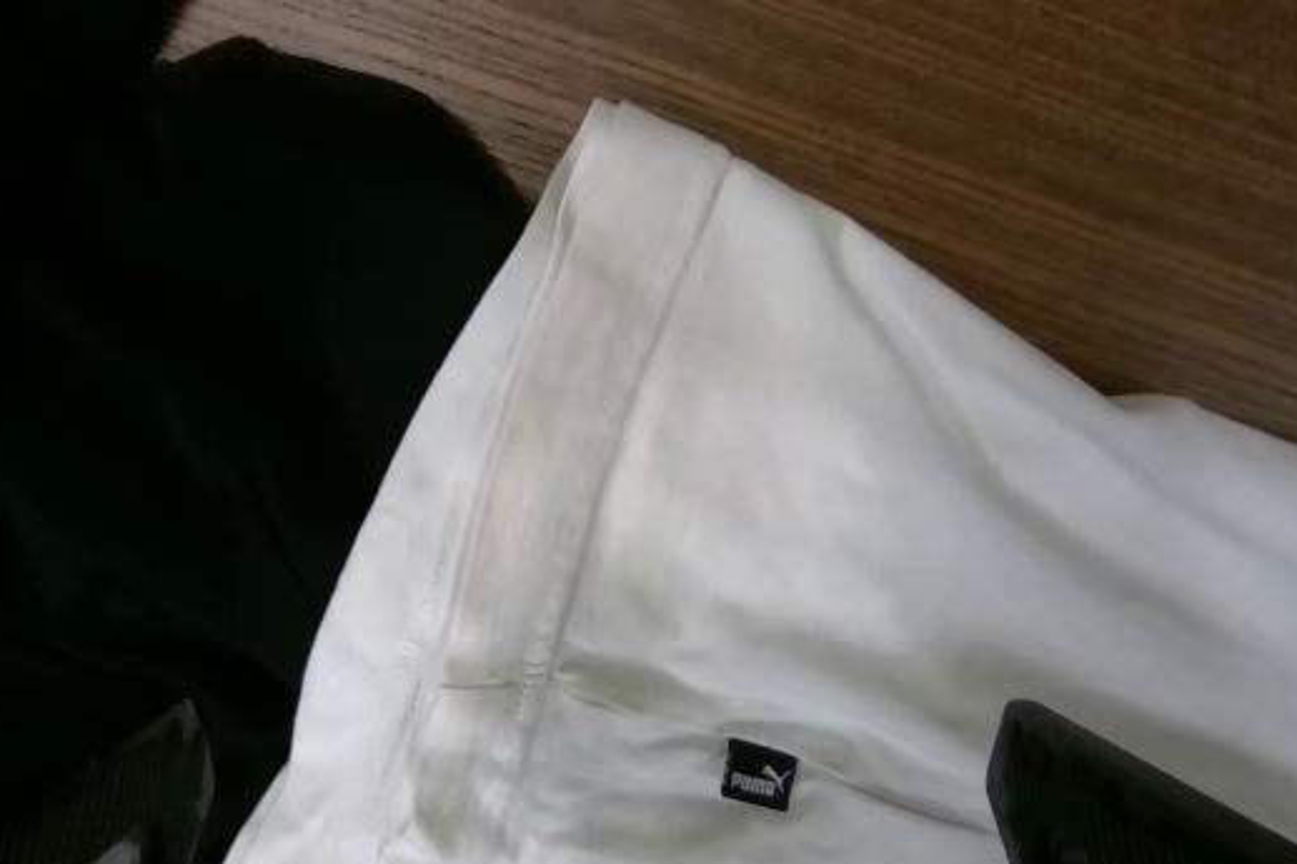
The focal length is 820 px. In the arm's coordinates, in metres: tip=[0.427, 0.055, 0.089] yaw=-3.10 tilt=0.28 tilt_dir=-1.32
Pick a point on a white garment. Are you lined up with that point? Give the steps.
White garment: pixel (772, 522)
Where the gripper would land: (623, 534)
Offset right in the picture ~ 0.034 m
Offset up in the picture ~ 0.001 m
Picture right, in the arm's axes = (cos(yaw), sin(yaw)) = (cos(-3.10), sin(-3.10)) = (-0.999, -0.042)
Picture up, in the arm's axes = (-sin(yaw), cos(yaw)) = (0.042, -0.999)
Move = offset right * picture right + offset up * picture up = 0.034 * (-0.999, -0.042) + 0.001 * (0.042, -0.999) = (-0.034, -0.002) m
Target = tip + move = (0.427, 0.055) + (-0.034, -0.002) = (0.393, 0.053) m
Length of the move = sqrt((-0.034)**2 + (-0.002)**2) = 0.034 m
Lined up (within 0.02 m)? 0.034 >= 0.02, so no
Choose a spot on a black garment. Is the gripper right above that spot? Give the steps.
Black garment: pixel (148, 264)
Where the gripper would land: (623, 534)
Offset right in the picture ~ -0.096 m
Offset up in the picture ~ 0.057 m
Picture right, in the arm's axes = (cos(yaw), sin(yaw)) = (cos(-3.10), sin(-3.10)) = (-0.999, -0.042)
Picture up, in the arm's axes = (-sin(yaw), cos(yaw)) = (0.042, -0.999)
Move = offset right * picture right + offset up * picture up = -0.096 * (-0.999, -0.042) + 0.057 * (0.042, -0.999) = (0.098, -0.053) m
Target = tip + move = (0.427, 0.055) + (0.098, -0.053) = (0.525, 0.002) m
Length of the move = sqrt(0.098**2 + (-0.053)**2) = 0.111 m
Lined up (within 0.02 m)? 0.111 >= 0.02, so no
